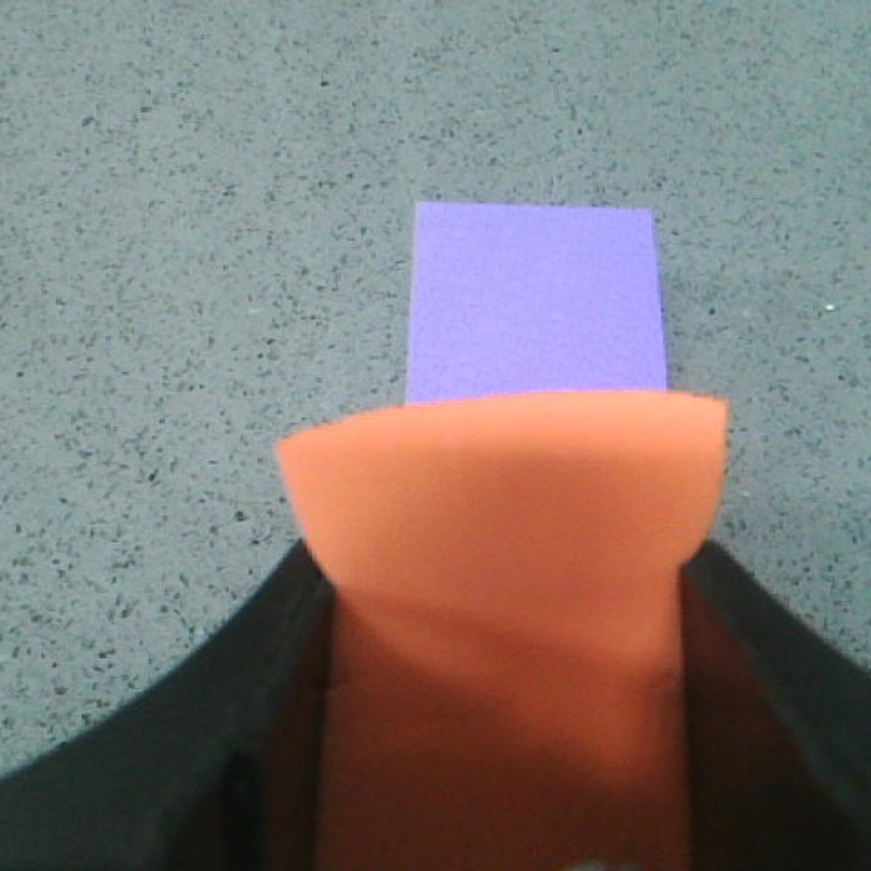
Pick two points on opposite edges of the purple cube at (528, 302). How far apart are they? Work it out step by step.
Physical size ≈ 6.0 cm
Endpoints: (411, 302), (661, 302)
Size in the image = 661 - 411 = 250 px
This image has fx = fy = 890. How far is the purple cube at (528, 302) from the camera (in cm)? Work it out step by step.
Depth = focal length · physical size / size in the image = 890 · 6.0 / 250 = 21.4 cm
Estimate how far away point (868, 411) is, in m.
0.272
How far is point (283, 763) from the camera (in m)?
0.085
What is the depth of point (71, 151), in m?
0.304
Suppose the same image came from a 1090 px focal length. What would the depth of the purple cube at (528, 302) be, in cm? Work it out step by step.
Depth = focal length · physical size / size in the image = 1090 · 6.0 / 250 = 26.2 cm
